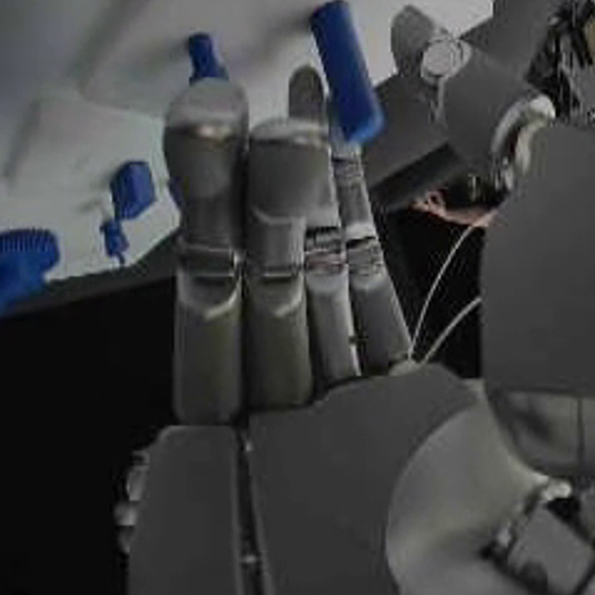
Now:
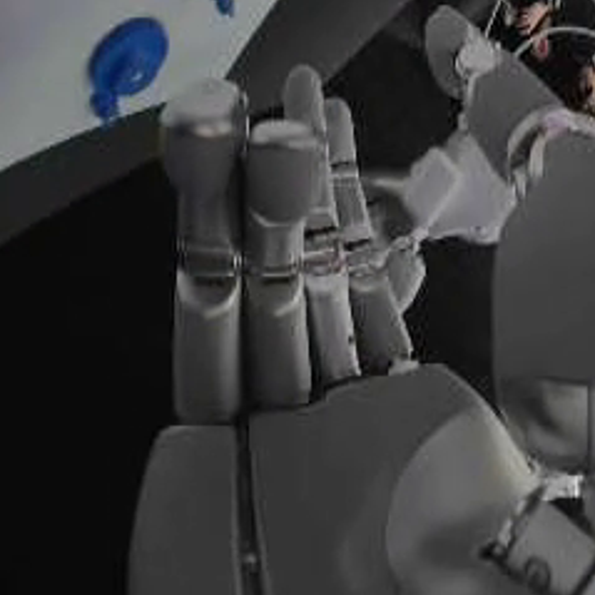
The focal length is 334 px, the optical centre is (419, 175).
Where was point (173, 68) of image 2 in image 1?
[75, 257]
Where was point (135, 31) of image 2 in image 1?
[19, 241]
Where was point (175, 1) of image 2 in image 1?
[66, 218]
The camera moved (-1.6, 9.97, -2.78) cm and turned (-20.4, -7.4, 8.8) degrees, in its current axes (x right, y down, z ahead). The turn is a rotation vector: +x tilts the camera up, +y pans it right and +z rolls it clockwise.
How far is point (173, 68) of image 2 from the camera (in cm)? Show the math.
In image 1: (75, 257)
Lens distortion: too large to triangulate
Estimated depth ≈ 25.4 cm
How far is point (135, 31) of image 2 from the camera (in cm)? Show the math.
In image 1: (19, 241)
Lens distortion: too large to triangulate
Estimated depth ≈ 16.6 cm
